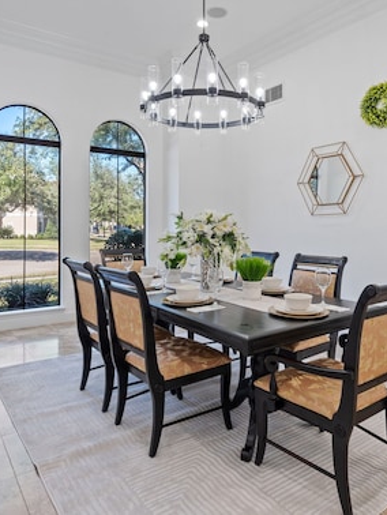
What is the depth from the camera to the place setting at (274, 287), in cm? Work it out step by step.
Edge pixels: (261, 288), (291, 288)
Physical span across the line of sight ≈ 20.8 cm
Span in the image = 291 − 261 = 30 px
Focal length ≈ 410 px
Depth = focal length × physical span ÷ span in the image = 410 × 20.8 ÷ 30 = 284.3 cm
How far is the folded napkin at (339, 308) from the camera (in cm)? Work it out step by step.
Edge pixels: (324, 306), (351, 310)
Physical span across the line of sight ≈ 16.0 cm
Span in the image = √((351 − 324)² + (310 − 306)²) = 27 px
Depth = focal length × physical span ÷ span in the image = 410 × 16.0 ÷ 27 = 243.0 cm
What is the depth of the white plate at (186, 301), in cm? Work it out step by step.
Edge pixels: (163, 302), (214, 302)
Physical span across the line of sight ≈ 30.1 cm
Span in the image = 214 − 163 = 51 px
Depth = focal length × physical span ÷ span in the image = 410 × 30.1 ÷ 51 = 242.0 cm
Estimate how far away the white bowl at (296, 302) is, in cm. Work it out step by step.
Edge pixels: (284, 301), (312, 301)
Physical span across the line of sight ≈ 15.0 cm
Span in the image = 312 − 284 = 28 px
Depth = focal length × physical span ÷ span in the image = 410 × 15.0 ÷ 28 = 219.6 cm
